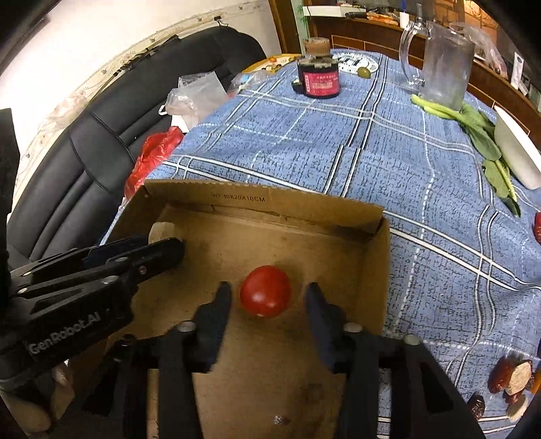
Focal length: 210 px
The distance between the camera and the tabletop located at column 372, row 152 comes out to 156 mm.
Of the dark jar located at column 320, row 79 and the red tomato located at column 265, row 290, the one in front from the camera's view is the red tomato.
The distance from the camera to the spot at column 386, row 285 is 91 mm.
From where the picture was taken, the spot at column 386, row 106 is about 209 mm away.
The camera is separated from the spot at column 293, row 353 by 114 mm.
